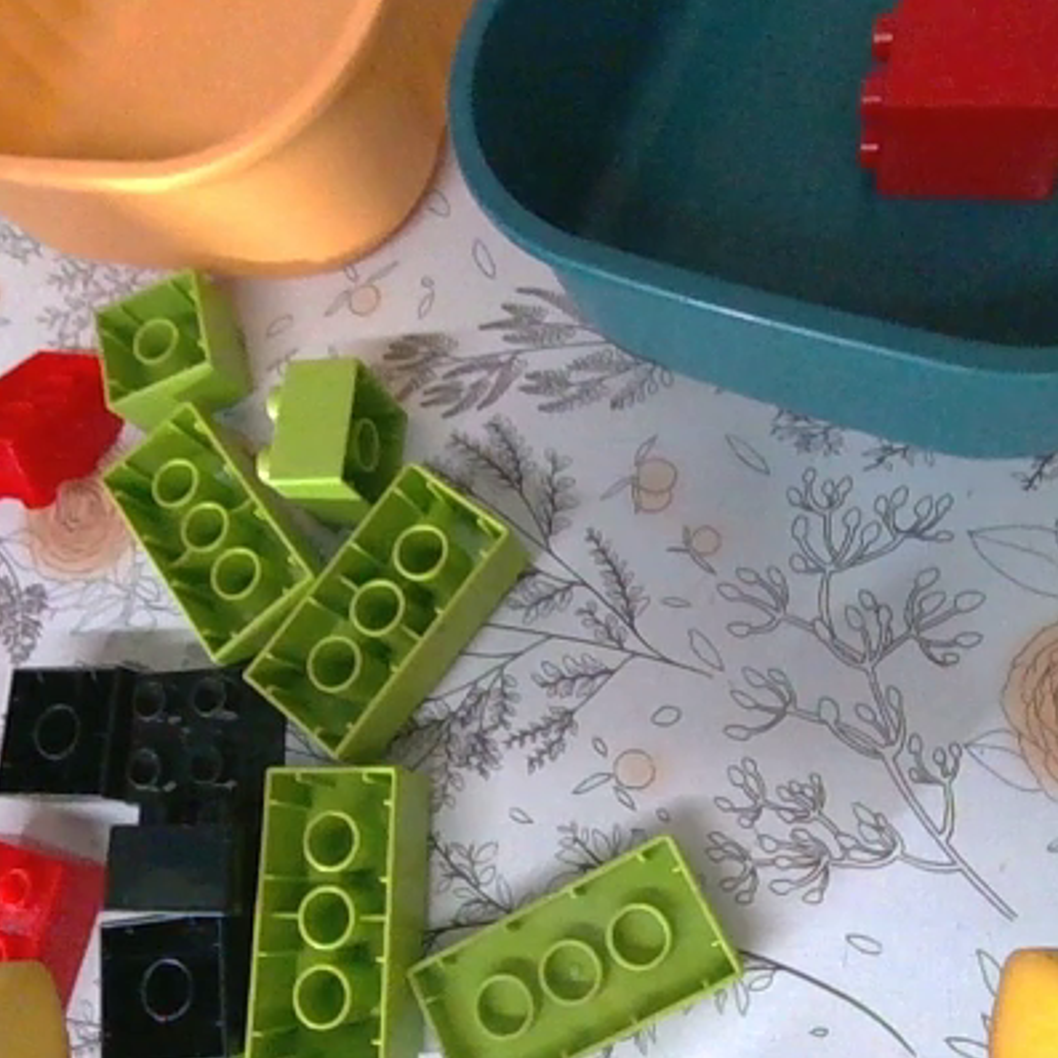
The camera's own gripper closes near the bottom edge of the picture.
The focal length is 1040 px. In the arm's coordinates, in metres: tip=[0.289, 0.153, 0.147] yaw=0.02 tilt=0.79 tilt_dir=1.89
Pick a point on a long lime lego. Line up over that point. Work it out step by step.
Long lime lego: at (571, 971)
Spot straight below the gripper: (708, 973)
Gap right in the image ≈ -0.028 m
Gap up in the image ≈ 0.001 m
Image right, in the arm's axes = (cos(yaw), sin(yaw)) = (cos(0.02), sin(0.02)) = (1.000, 0.020)
Image up, in the arm's axes = (-sin(yaw), cos(yaw)) = (-0.020, 1.000)
Move = gap right × image right + gap up × image up = -0.028 × (1.000, 0.020) + 0.001 × (-0.020, 1.000) = (-0.028, 0.000) m
Target = tip + move = (0.289, 0.153) + (-0.028, 0.000) = (0.261, 0.153) m
Distance to move = √((-0.028)² + 0.000²) = 0.028 m
Lined up already (within 0.02 m)? 0.028 ≥ 0.02, so no
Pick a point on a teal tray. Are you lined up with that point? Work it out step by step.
Teal tray: at (723, 163)
Spot straight below the gripper: (708, 973)
Gap right in the image ≈ 0.018 m
Gap up in the image ≈ 0.192 m
Image right, in the arm's axes = (cos(yaw), sin(yaw)) = (cos(0.02), sin(0.02)) = (1.000, 0.020)
Image up, in the arm's axes = (-sin(yaw), cos(yaw)) = (-0.020, 1.000)
Move = gap right × image right + gap up × image up = 0.018 × (1.000, 0.020) + 0.192 × (-0.020, 1.000) = (0.014, 0.192) m
Target = tip + move = (0.289, 0.153) + (0.014, 0.192) = (0.303, 0.345) m
Distance to move = √(0.014² + 0.192²) = 0.193 m
Lined up (within 0.02 m)? 0.193 ≥ 0.02, so no
